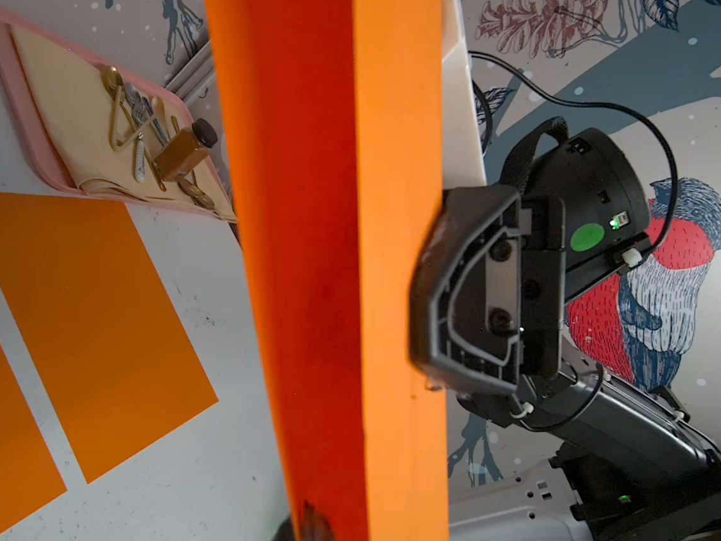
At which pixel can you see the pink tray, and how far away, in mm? x=22, y=87, 497 mm
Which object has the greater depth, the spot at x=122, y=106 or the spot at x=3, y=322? the spot at x=122, y=106
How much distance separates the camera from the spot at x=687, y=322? 688 mm
